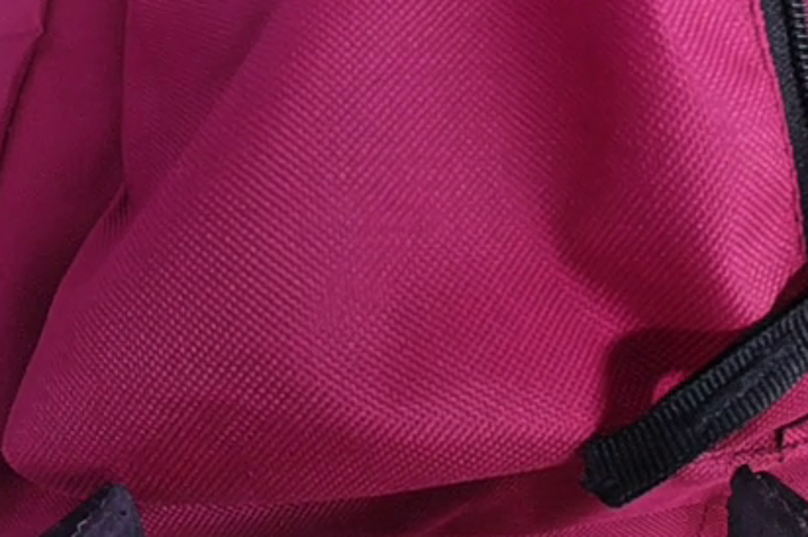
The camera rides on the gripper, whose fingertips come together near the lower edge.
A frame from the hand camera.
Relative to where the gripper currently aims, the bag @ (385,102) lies 0.7 cm to the left and 5.4 cm up.
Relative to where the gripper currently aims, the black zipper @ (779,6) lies 4.9 cm to the right and 7.1 cm up.
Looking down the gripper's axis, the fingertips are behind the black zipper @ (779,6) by 2.8 cm.
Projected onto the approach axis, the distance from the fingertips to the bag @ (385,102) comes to 3.1 cm.
